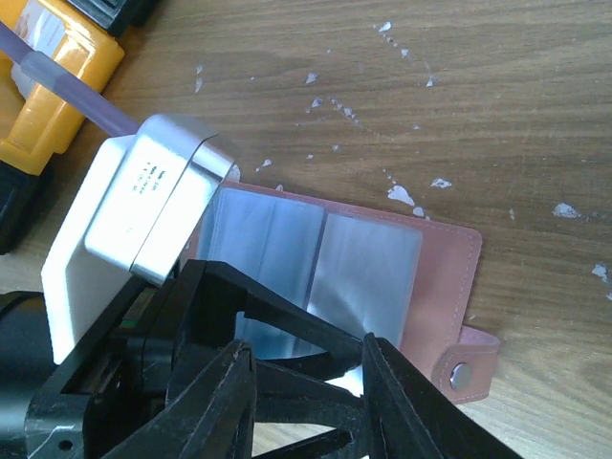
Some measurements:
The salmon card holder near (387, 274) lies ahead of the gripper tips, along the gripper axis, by 70 mm.
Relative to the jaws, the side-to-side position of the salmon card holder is 35 mm right.
